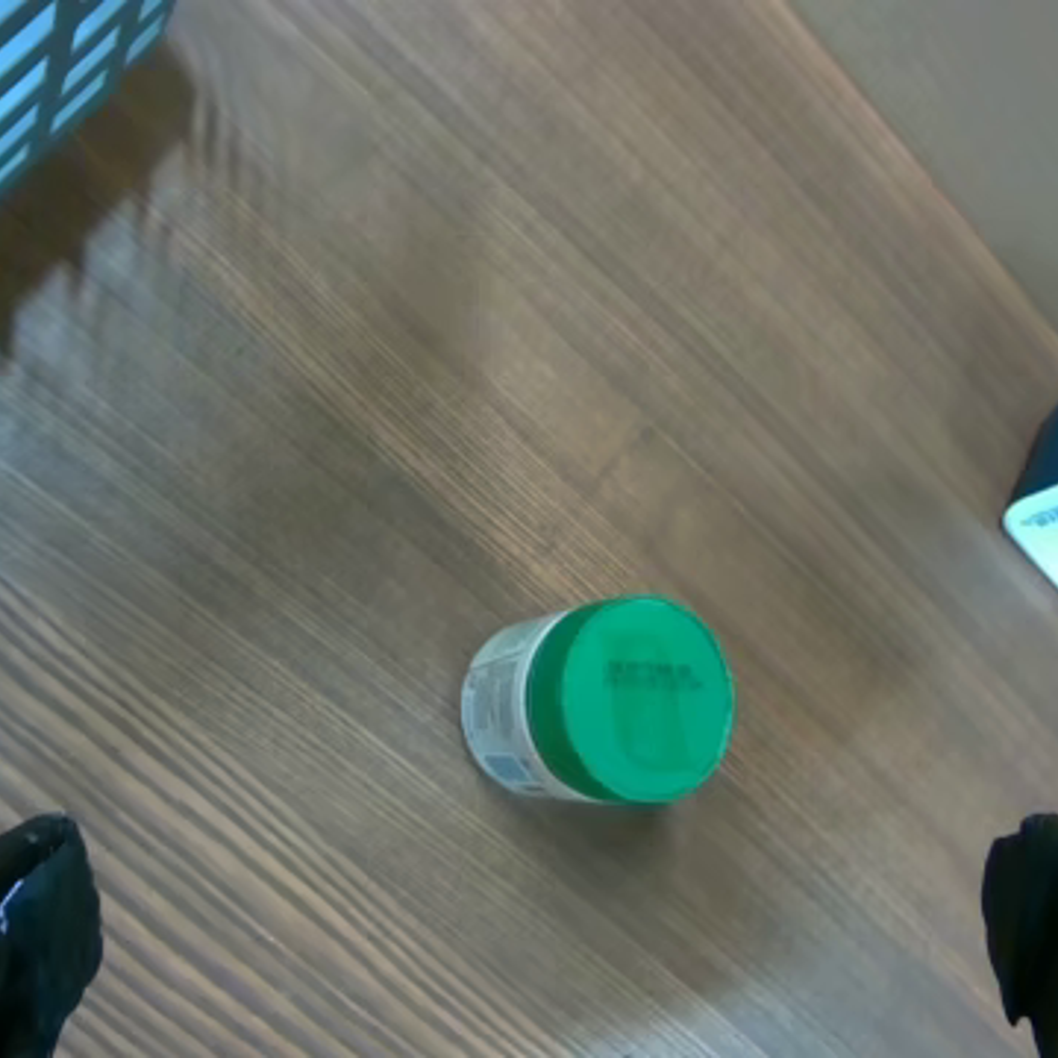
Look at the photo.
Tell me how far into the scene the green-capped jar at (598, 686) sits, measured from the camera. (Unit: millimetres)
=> 297 millimeters
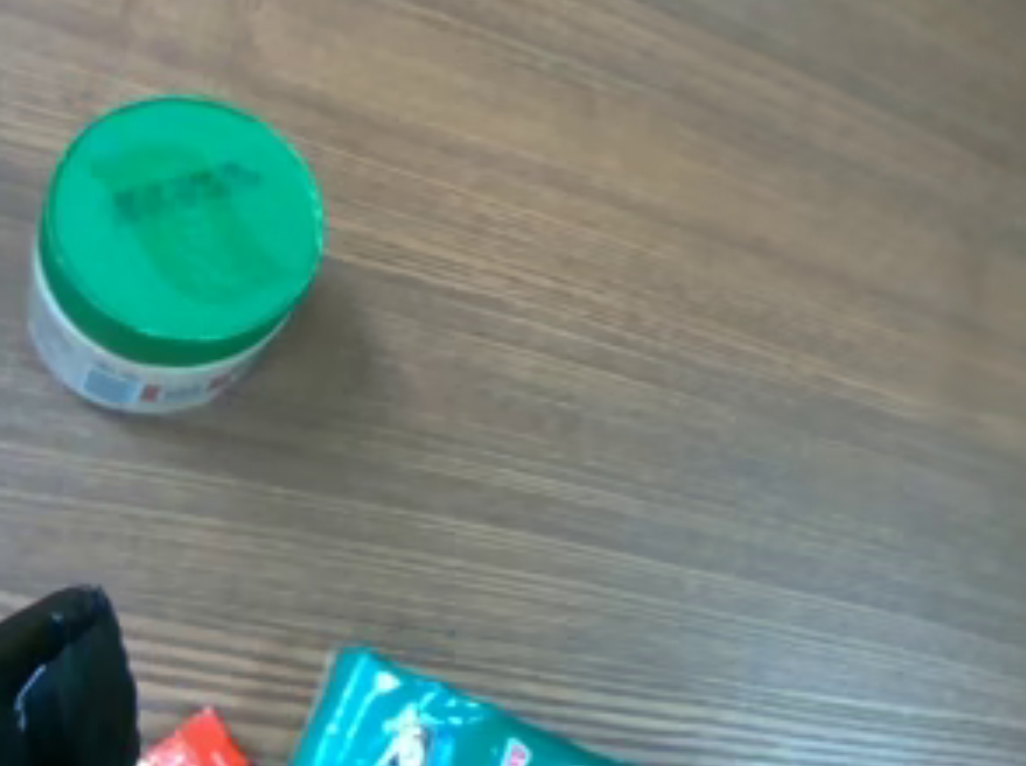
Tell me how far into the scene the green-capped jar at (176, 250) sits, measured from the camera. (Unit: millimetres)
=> 278 millimeters
